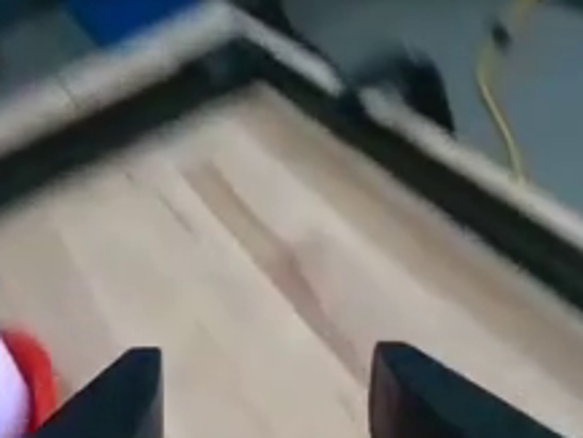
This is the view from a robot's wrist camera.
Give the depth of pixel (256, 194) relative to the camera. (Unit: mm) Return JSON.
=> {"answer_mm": 550}
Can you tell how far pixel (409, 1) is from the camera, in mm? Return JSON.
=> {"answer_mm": 2922}
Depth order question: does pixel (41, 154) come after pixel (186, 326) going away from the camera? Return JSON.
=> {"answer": true}
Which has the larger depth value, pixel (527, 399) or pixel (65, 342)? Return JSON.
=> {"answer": "pixel (65, 342)"}
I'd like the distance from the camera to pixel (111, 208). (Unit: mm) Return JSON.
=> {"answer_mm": 581}
